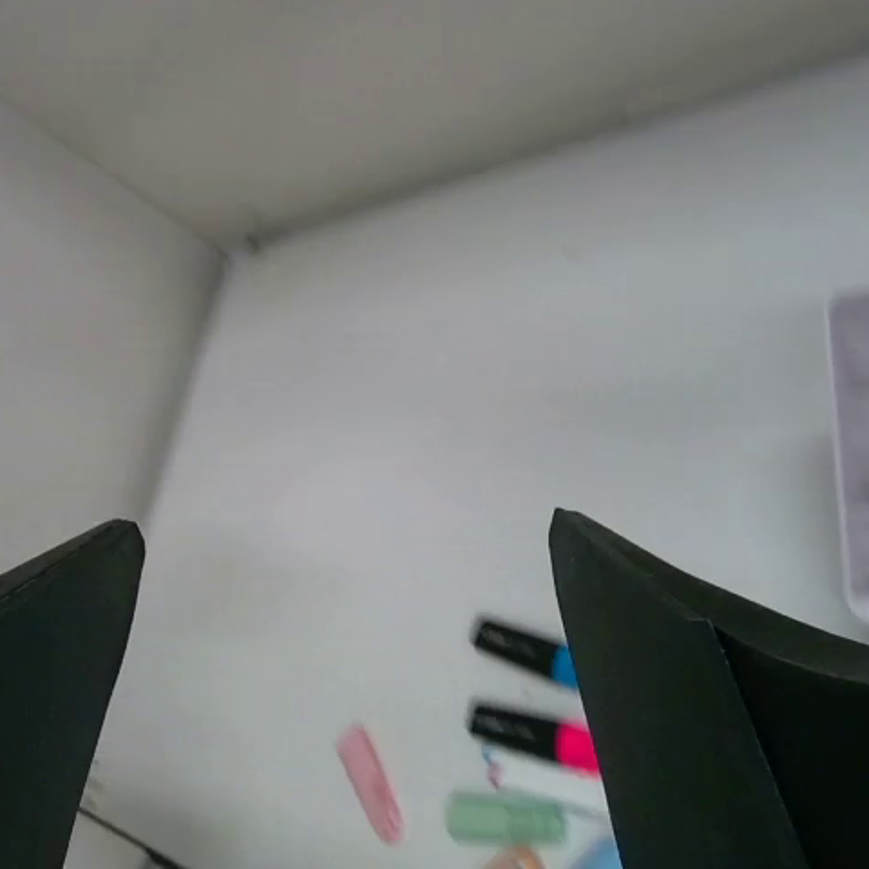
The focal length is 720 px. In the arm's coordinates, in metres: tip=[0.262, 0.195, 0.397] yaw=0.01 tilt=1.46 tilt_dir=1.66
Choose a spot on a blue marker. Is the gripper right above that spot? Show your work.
Blue marker: pixel (516, 647)
Spot straight below the gripper: (772, 751)
Gap right in the image ≈ -0.148 m
Gap up in the image ≈ 0.086 m
Image right, in the arm's axes = (cos(yaw), sin(yaw)) = (cos(0.01), sin(0.01)) = (1.000, 0.010)
Image up, in the arm's axes = (-sin(yaw), cos(yaw)) = (-0.010, 1.000)
Move = gap right · image right + gap up · image up = -0.148 · (1.000, 0.010) + 0.086 · (-0.010, 1.000) = (-0.149, 0.085) m
Goal = tip + move = (0.262, 0.195) + (-0.149, 0.085) = (0.113, 0.280) m
Length of the move = √((-0.149)² + 0.085²) = 0.172 m
Lined up (within 0.02 m)? 0.172 ≥ 0.02, so no
